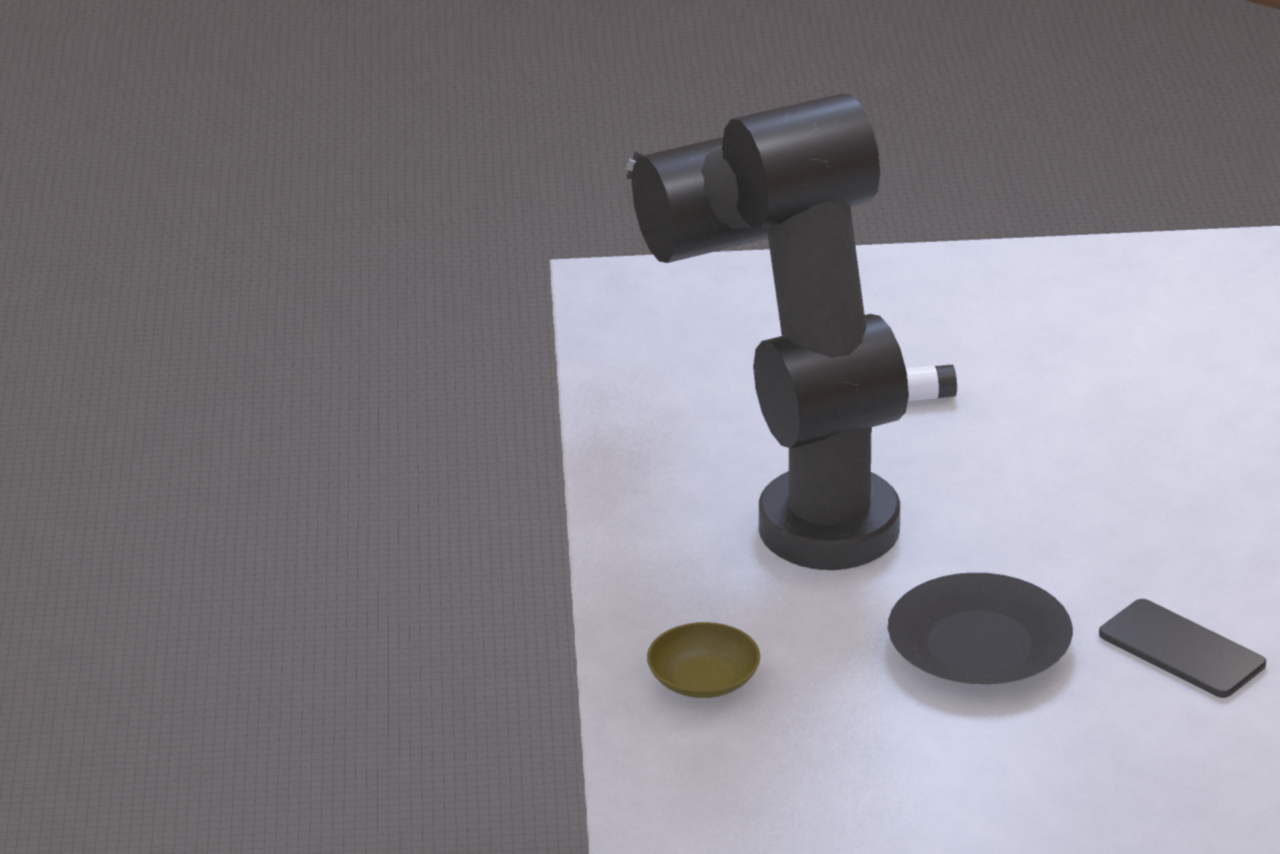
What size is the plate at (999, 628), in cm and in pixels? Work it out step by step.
Actual size ≈ 16.9 cm
Edges: (888, 628), (1072, 628)
Apparent size = 1072 - 888 = 184 px
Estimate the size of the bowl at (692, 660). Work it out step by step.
Actual size ≈ 10.2 cm
Edges: (647, 660), (759, 660)
Apparent size = 759 - 647 = 112 px
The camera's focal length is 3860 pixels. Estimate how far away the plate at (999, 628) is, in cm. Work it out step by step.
Depth = focal length · actual size / apparent size = 3860 · 16.9 / 184 = 354.5 cm
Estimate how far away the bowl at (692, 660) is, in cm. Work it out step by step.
Depth = focal length · actual size / apparent size = 3860 · 10.2 / 112 = 351.5 cm
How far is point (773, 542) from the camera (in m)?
3.675
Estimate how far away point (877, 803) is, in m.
3.379
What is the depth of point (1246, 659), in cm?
352.4
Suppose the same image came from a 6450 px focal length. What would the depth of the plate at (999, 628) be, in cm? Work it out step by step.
Depth = focal length · actual size / apparent size = 6450 · 16.9 / 184 = 592.4 cm
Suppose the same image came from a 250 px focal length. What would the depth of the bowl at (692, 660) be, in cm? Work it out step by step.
Depth = focal length · actual size / apparent size = 250 · 10.2 / 112 = 22.8 cm
